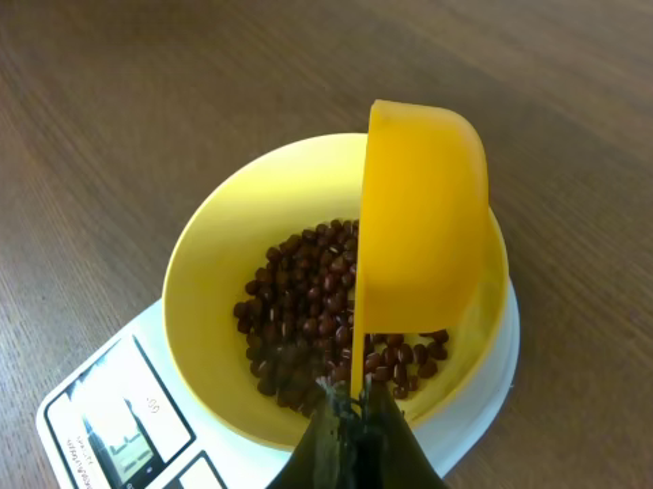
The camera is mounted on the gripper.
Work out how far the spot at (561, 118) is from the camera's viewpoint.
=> 27.2 centimetres.
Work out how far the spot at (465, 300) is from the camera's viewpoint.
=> 10.1 centimetres.
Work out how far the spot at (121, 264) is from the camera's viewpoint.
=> 28.1 centimetres.
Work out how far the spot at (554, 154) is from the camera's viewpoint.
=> 25.9 centimetres.
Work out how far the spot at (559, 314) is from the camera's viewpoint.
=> 21.1 centimetres.
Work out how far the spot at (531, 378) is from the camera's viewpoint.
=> 19.9 centimetres.
